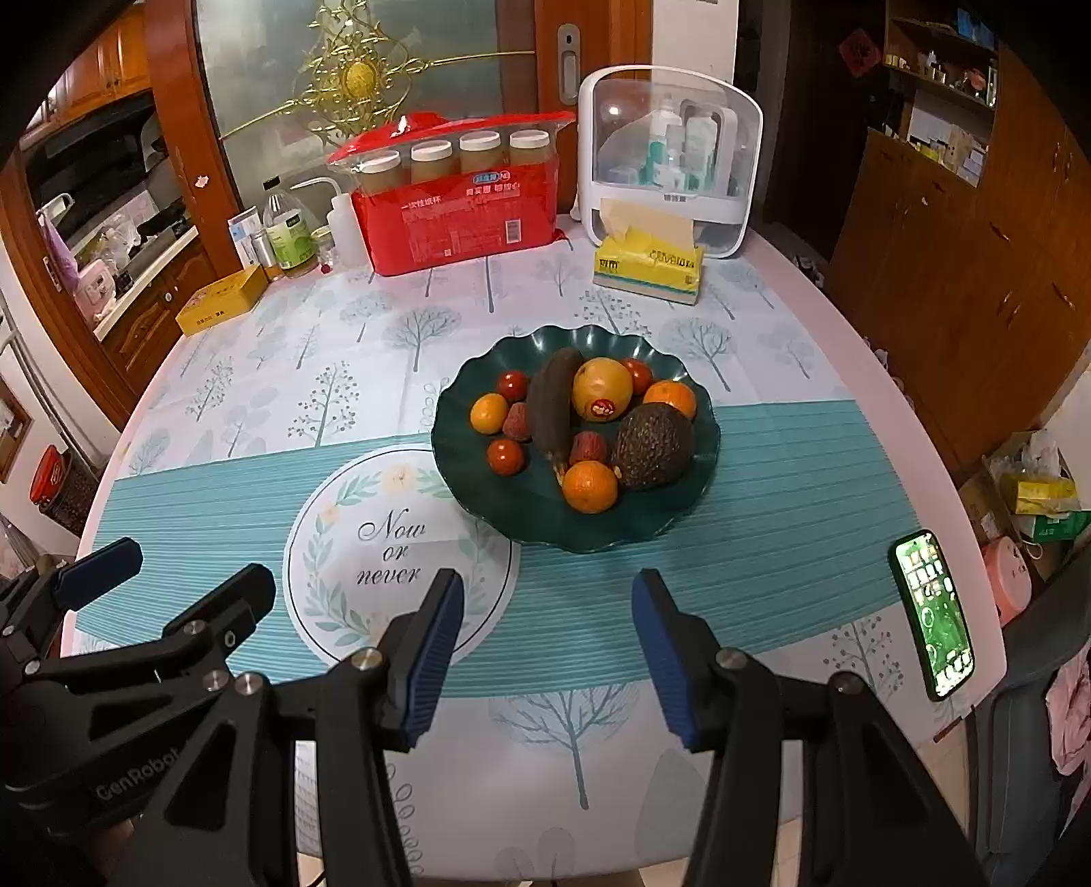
Between the white storage case and the plate, the one that comes first in depth is the plate.
Between the avocado and the tissue pack, the one that comes first in depth is the avocado.
The real-world distance between the tissue pack @ x=648, y=263 and the orange @ x=589, y=486 is approximately 13 inches.
